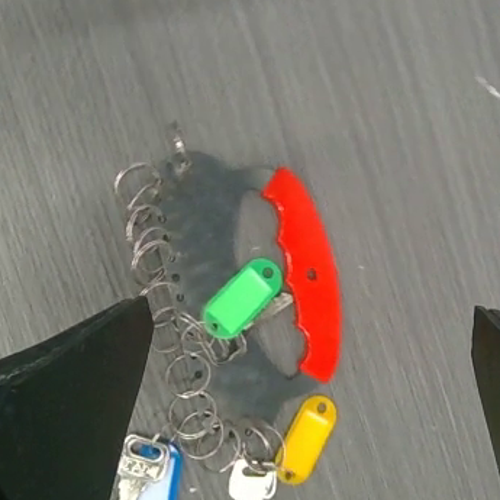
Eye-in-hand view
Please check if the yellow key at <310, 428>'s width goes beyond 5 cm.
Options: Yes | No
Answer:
No
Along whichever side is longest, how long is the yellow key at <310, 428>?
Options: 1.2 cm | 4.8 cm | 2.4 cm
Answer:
4.8 cm
